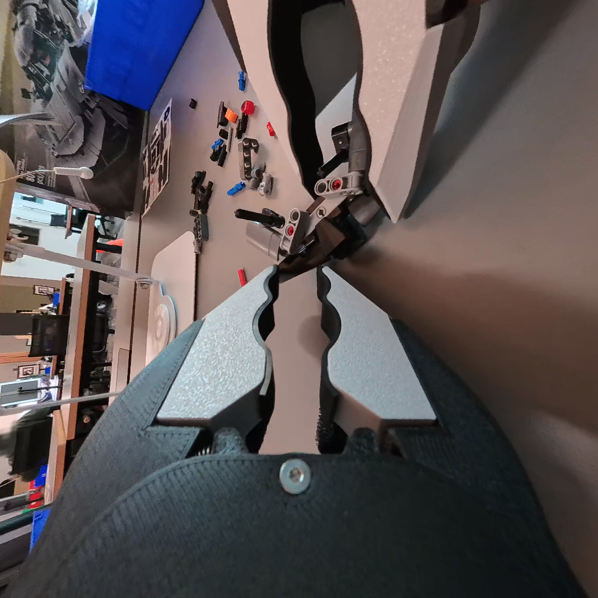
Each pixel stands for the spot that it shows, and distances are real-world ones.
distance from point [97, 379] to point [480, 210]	4.61 metres
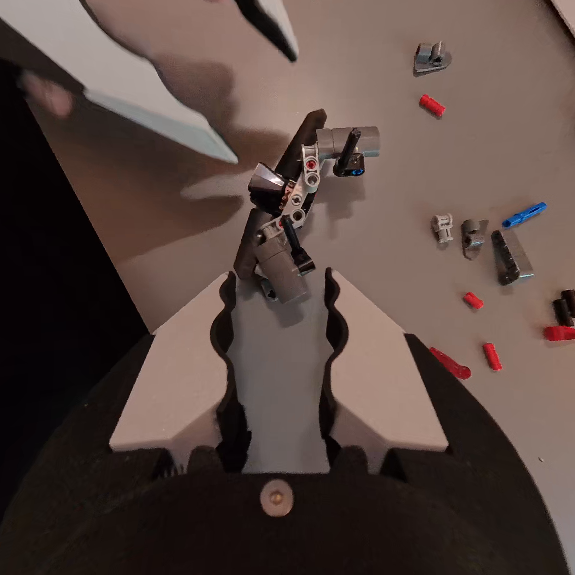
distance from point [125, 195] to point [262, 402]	0.15 metres
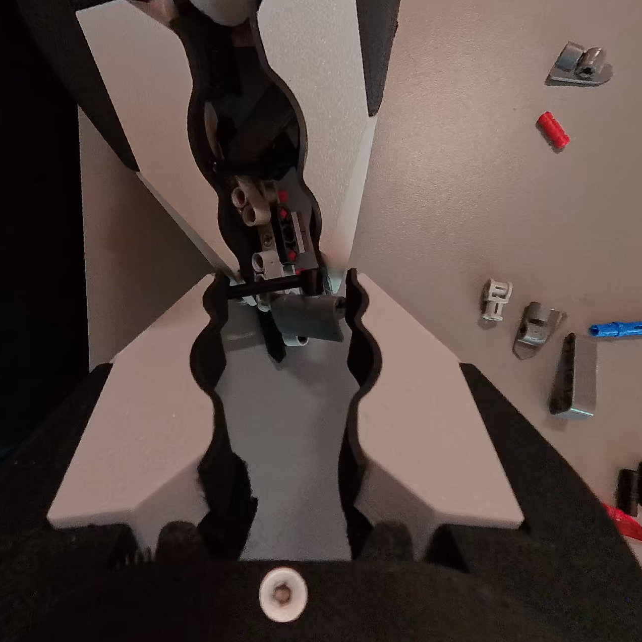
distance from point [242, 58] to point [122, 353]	0.16 metres
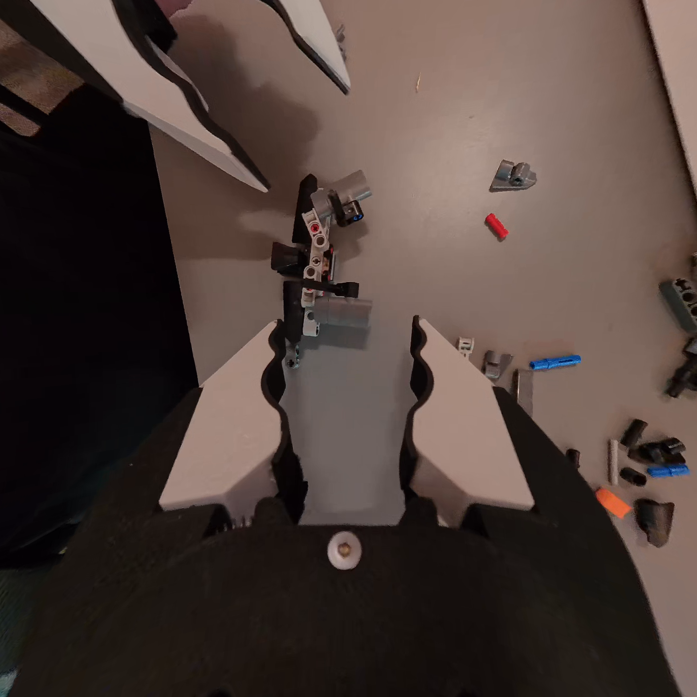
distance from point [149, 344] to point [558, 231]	0.28 metres
